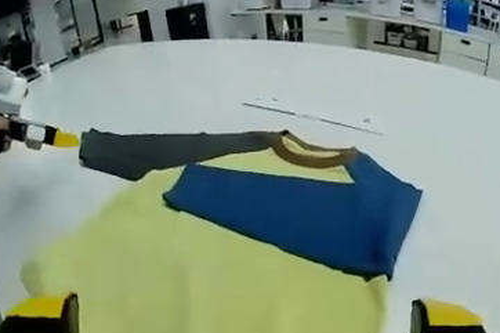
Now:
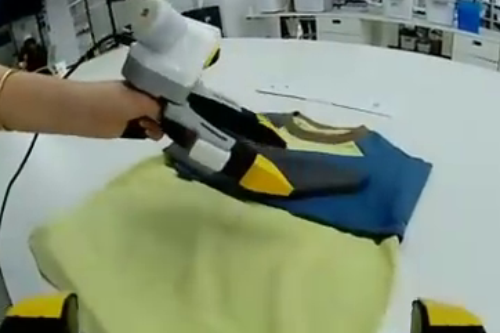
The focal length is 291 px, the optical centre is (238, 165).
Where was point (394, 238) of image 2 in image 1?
[383, 277]
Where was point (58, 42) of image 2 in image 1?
[43, 39]
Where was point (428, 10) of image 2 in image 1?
[416, 7]
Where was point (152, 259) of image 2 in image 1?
[146, 297]
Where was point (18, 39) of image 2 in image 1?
[3, 36]
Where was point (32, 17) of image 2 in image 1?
[17, 14]
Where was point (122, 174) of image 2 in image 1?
[109, 201]
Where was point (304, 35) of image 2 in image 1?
[290, 31]
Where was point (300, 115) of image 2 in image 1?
[289, 134]
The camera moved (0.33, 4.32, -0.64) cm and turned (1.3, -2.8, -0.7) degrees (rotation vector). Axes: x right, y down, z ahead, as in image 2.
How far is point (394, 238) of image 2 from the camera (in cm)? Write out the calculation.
Match in image 1: (383, 277)
Lens distortion: too large to triangulate
Depth by eye ~ 23.1 cm
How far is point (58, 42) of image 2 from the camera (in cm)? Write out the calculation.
Match in image 1: (43, 39)
Lens distortion: too large to triangulate
Depth by eye ~ 489.9 cm
